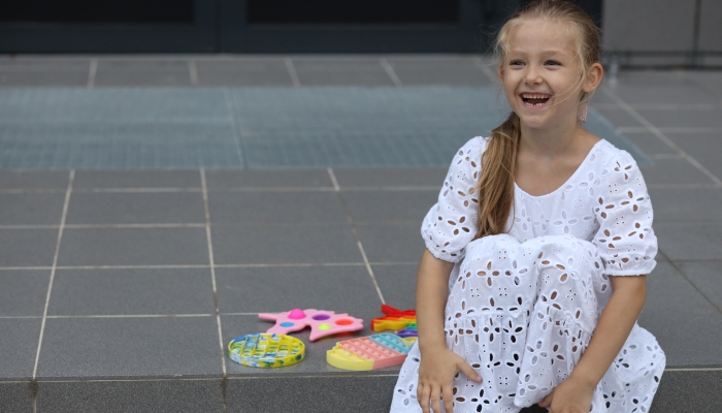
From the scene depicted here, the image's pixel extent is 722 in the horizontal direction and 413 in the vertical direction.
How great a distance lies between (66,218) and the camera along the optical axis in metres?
3.37

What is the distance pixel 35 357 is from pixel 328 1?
420cm

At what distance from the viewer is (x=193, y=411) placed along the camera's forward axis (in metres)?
2.23

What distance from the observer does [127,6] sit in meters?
6.02

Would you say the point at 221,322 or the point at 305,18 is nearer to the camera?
the point at 221,322

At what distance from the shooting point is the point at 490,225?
2.10 meters

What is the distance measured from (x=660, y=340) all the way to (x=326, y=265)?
97 cm

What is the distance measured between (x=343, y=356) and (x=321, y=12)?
4.15m

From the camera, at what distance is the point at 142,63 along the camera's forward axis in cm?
587

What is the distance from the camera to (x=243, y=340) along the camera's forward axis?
2.40 metres

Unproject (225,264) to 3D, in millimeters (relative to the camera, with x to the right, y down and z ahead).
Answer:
(-393, 169, 2977)

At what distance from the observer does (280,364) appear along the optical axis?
2285 mm

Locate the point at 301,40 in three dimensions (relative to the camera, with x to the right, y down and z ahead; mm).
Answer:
(-356, -993, 6168)

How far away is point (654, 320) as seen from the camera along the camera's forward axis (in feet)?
8.61

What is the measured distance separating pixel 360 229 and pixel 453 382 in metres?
1.37

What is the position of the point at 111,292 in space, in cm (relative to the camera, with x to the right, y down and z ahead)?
(-66, 23, 274)

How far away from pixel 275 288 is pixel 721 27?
429cm

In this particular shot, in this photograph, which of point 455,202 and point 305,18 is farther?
point 305,18

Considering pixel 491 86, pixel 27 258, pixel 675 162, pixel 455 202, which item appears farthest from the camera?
pixel 491 86

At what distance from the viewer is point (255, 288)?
279 cm

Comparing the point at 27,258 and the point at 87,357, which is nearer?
the point at 87,357

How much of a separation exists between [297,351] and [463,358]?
18.9 inches

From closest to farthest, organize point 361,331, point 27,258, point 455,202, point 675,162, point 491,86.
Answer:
1. point 455,202
2. point 361,331
3. point 27,258
4. point 675,162
5. point 491,86
